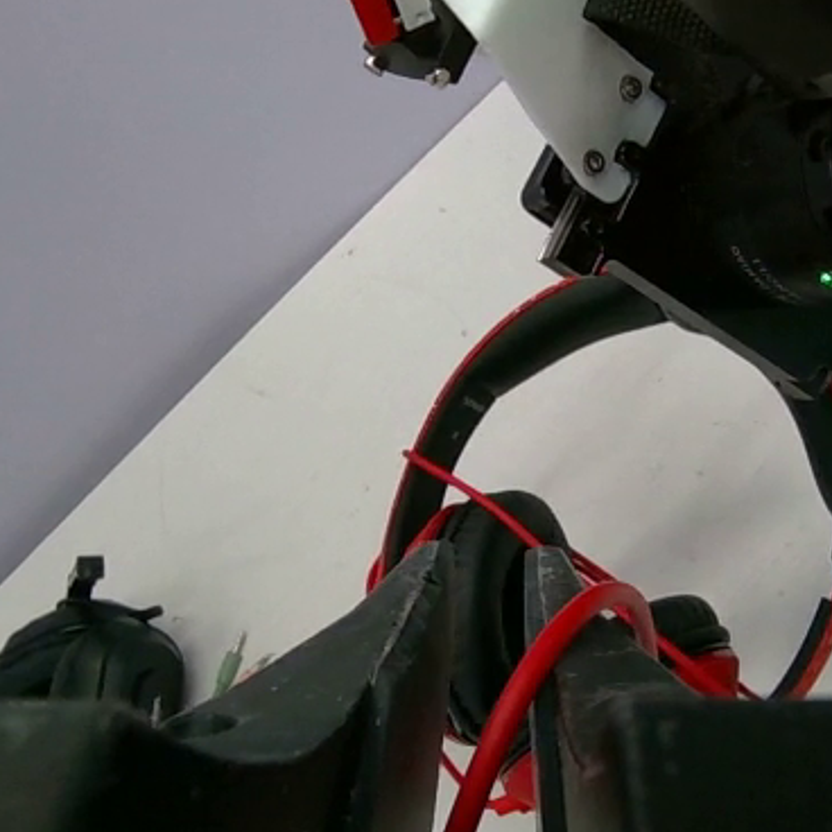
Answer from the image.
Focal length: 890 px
the headphones @ (573, 315) left or right of hand	right
tool tip to the ear cup @ (487, 602)	14.7 cm
end effector approach distance the headphones @ (573, 315)	16.0 cm
